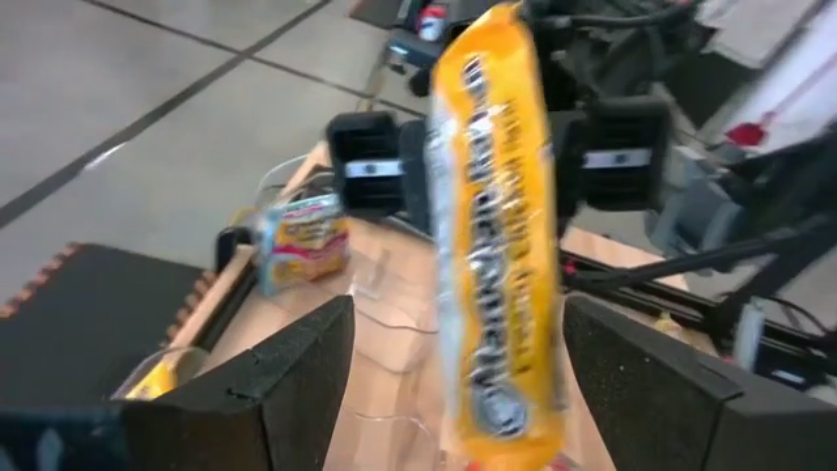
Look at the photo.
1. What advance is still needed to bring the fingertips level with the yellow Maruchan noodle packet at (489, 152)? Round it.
1 inch
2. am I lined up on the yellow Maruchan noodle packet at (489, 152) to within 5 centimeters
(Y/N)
Y
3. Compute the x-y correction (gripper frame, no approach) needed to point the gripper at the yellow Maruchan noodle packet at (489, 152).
0.9 centimeters right, then 3.7 centimeters up
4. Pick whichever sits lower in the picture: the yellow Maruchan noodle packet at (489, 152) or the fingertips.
the fingertips
